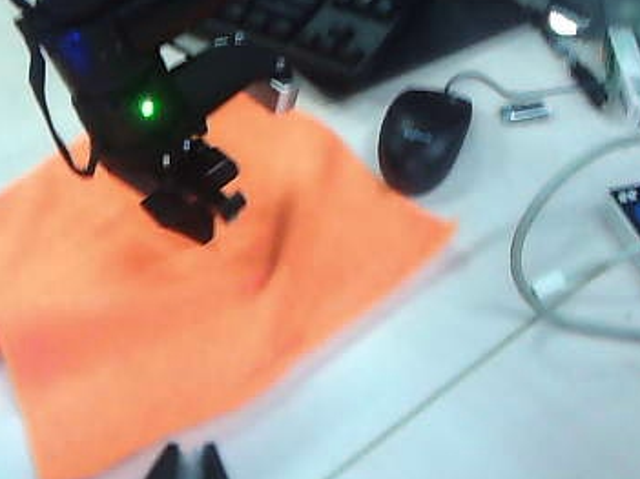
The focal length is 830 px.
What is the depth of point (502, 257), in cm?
55.9
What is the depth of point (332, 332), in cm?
52.4
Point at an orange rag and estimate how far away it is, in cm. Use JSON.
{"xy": [132, 330], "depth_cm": 52.0}
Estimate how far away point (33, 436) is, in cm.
47.1
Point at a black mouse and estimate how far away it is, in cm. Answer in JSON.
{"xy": [423, 126], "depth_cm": 60.4}
